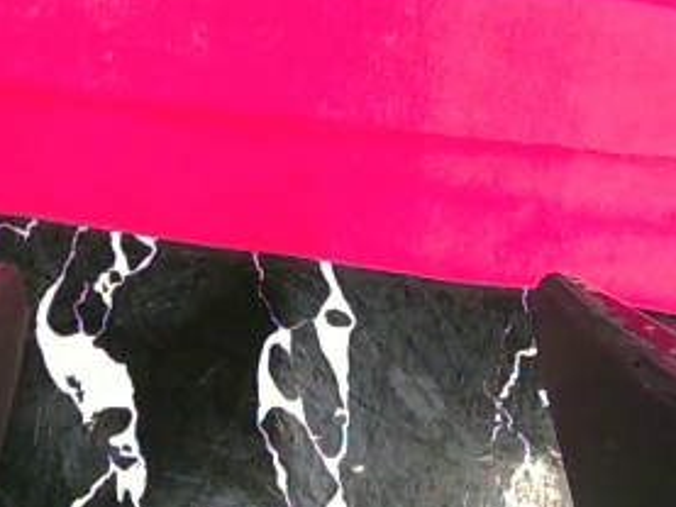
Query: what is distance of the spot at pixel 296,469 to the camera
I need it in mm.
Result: ~237 millimeters
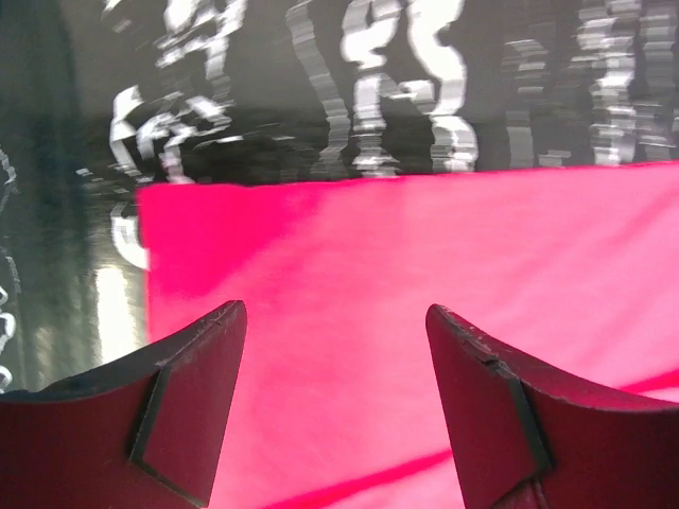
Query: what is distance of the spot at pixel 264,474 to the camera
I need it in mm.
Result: ~225 millimeters
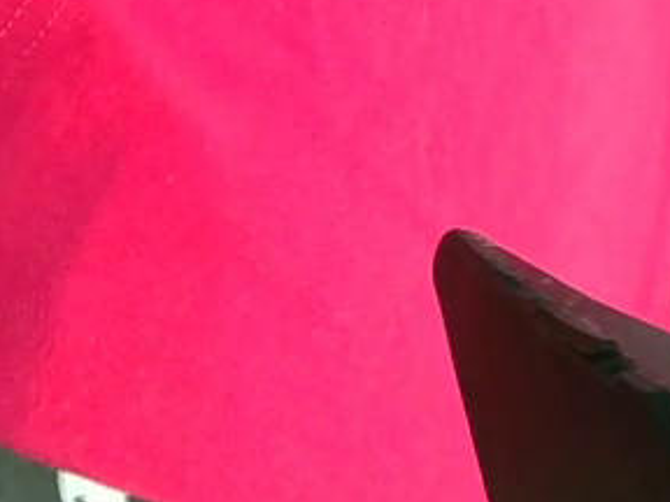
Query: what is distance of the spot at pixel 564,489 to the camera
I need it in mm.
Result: ~106 millimeters
